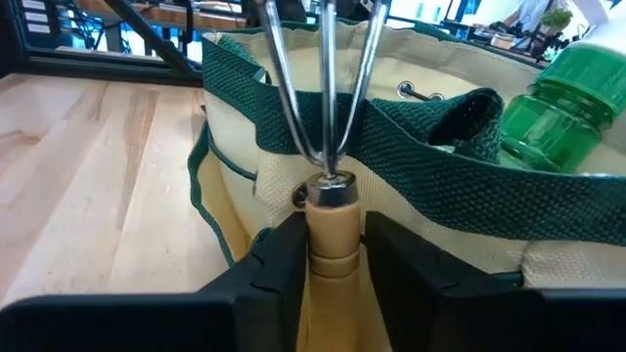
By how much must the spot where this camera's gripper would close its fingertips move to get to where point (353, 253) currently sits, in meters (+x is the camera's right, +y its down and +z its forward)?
(0.002, 0.005, -0.016)

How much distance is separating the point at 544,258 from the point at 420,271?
4.7cm

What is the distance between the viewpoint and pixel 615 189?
0.079m

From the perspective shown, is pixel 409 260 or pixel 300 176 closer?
pixel 409 260

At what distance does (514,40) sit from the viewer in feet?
10.493

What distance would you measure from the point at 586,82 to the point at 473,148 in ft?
0.255

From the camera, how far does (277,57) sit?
0.085 metres

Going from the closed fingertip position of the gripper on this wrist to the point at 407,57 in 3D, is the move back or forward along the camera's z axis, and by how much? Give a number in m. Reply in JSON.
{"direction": "forward", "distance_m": 0.078}

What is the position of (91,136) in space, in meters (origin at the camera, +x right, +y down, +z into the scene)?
(-0.227, -0.039, 0.324)

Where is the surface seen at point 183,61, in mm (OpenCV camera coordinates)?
(-201, -178, 495)

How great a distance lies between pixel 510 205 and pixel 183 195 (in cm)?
24.5

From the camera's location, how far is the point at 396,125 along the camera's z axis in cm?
8.9

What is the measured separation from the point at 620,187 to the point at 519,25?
4.033m

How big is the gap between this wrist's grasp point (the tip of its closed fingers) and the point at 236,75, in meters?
0.068

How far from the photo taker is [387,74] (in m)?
0.187

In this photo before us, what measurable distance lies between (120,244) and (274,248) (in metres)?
0.180

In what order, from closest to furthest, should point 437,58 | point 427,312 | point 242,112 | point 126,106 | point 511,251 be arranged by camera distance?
1. point 427,312
2. point 511,251
3. point 242,112
4. point 437,58
5. point 126,106

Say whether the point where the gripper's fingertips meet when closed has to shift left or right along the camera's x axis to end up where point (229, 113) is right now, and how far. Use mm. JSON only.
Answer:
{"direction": "left", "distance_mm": 43}

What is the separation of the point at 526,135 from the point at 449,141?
6.2 cm

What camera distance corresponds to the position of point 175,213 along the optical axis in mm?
245

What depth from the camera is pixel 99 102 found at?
15.81 inches

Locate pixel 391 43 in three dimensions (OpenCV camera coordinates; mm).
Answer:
(47, -77, 187)

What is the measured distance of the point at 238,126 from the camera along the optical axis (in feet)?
0.404

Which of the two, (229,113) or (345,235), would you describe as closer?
(345,235)

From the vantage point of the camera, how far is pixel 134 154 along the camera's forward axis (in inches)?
12.22

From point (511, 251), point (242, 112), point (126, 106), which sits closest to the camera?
point (511, 251)

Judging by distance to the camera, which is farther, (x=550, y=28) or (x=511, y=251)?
(x=550, y=28)
